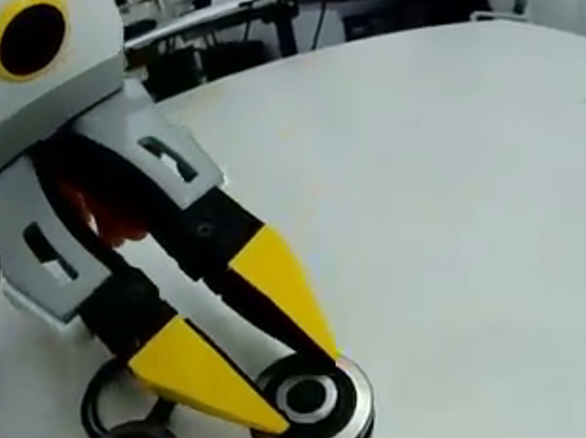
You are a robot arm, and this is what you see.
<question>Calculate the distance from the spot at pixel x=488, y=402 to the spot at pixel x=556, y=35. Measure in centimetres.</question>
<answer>87.6 cm</answer>
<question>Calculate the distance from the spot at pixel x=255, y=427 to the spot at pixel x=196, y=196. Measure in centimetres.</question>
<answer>7.6 cm</answer>
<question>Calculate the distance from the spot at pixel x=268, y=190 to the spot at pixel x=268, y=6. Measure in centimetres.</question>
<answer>48.1 cm</answer>
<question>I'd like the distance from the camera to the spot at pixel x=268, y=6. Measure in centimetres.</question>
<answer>60.8 cm</answer>
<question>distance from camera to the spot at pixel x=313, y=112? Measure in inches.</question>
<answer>14.9 in</answer>
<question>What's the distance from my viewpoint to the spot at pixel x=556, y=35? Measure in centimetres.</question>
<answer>66.7 cm</answer>
